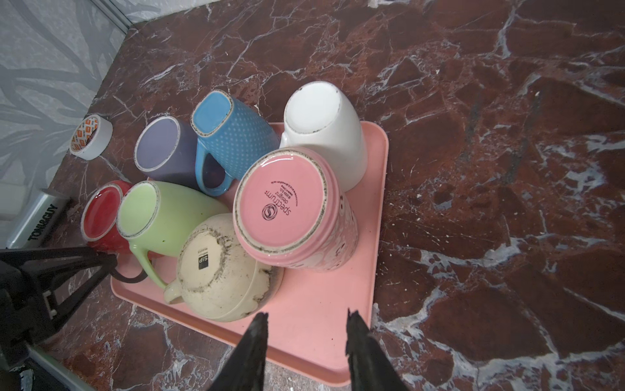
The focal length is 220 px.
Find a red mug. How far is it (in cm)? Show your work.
Pixel: (101, 216)
Edge pixels: (105, 251), (107, 183)
Size in pixels = sqrt((107 - 105)^2 + (251 - 183)^2) = 68 px
True size: about 8.1 cm
Distance from the camera = focal length * true size / size in pixels = 220 * 8.1 / 68 = 26.2 cm
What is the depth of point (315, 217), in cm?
14.5
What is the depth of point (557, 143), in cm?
21.6
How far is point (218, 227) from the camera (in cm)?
20.5
